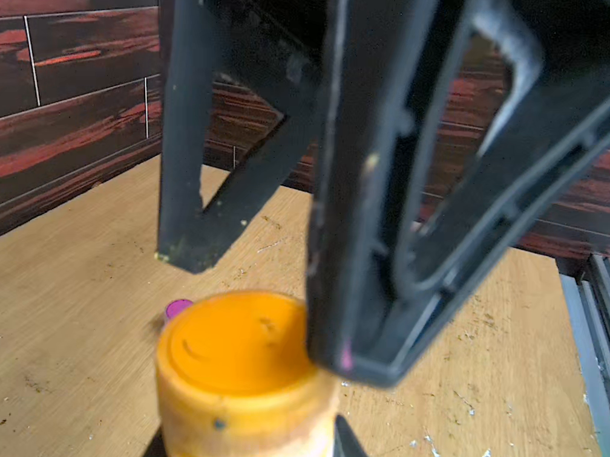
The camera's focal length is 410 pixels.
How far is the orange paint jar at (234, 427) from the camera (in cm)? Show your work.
Actual size ~ 3.0 cm
Opposite edges: (161, 432), (335, 421)
Size in pixels = sqrt((335 - 161)**2 + (432 - 421)**2) = 174 px
Distance from the camera = focal length * actual size / size in pixels = 410 * 3.0 / 174 = 7.1 cm
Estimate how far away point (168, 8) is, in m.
0.100
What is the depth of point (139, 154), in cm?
78.4
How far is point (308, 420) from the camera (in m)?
0.066
